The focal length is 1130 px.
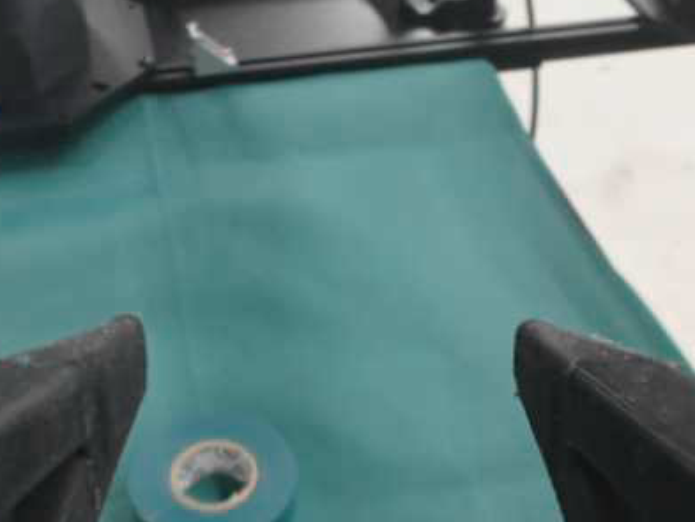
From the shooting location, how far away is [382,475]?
498 millimetres

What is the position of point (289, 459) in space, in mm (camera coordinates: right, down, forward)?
(-25, 85, 483)

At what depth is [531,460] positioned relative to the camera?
50.8cm

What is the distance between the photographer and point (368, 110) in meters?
0.731

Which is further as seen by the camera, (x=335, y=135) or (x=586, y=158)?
(x=586, y=158)

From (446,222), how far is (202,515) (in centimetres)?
25.4

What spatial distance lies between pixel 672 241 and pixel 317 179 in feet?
4.614

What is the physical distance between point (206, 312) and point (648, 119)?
1832 millimetres

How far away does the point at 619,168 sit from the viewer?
83.39 inches

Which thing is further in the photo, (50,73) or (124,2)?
(124,2)

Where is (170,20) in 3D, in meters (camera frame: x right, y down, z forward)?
(-0.126, -0.172, 0.810)

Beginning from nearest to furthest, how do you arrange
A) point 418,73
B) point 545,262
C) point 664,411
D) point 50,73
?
point 664,411 → point 545,262 → point 50,73 → point 418,73

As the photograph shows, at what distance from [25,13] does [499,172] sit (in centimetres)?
29.9

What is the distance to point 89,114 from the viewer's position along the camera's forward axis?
69.6cm

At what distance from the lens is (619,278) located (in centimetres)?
61.0

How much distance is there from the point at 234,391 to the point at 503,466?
13.1cm

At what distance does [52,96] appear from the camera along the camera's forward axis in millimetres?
696

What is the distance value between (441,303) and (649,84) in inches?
74.69

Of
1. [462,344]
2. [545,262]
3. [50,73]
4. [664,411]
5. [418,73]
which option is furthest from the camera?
[418,73]

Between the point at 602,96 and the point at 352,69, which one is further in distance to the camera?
the point at 602,96

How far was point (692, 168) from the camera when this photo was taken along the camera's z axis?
83.79 inches

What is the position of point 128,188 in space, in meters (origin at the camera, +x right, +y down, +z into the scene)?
(-0.128, -0.042, 0.658)

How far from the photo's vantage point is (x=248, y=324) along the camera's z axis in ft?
1.875
